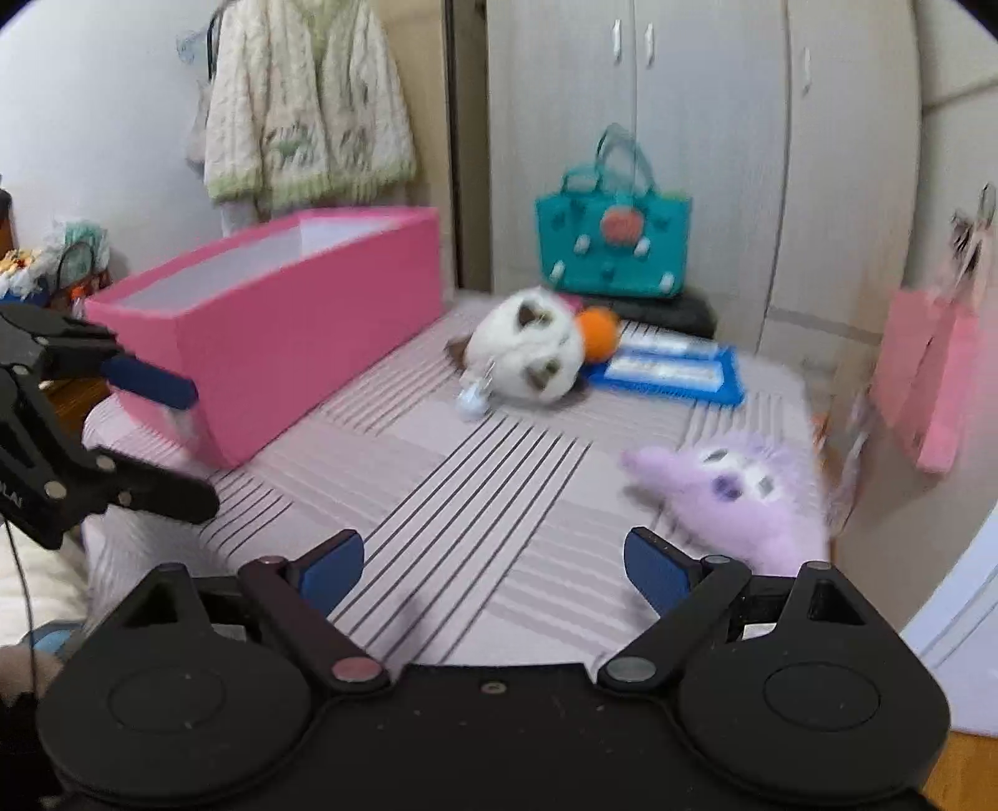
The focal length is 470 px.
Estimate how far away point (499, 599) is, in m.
0.20
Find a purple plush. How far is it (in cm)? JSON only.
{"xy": [722, 488], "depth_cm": 20.7}
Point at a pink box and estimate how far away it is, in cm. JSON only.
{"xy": [272, 316], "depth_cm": 27.2}
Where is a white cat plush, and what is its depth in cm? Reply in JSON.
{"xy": [528, 350], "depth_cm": 29.5}
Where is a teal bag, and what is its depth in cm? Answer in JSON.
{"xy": [611, 237], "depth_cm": 83.6}
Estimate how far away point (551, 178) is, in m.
0.99
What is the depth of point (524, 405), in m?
0.34
